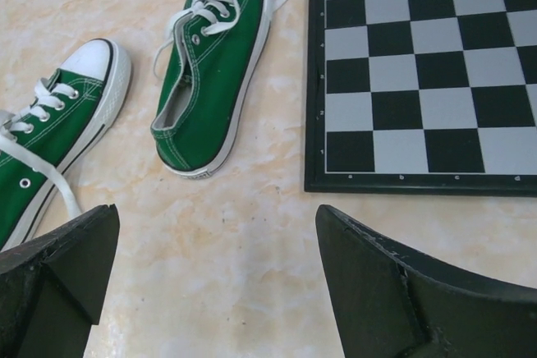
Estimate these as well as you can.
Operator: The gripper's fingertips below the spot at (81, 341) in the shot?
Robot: No.
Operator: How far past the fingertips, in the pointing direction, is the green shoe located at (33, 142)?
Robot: 0.140 metres.
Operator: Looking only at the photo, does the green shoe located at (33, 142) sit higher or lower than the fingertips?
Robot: Higher.
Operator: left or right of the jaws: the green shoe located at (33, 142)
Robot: Left.
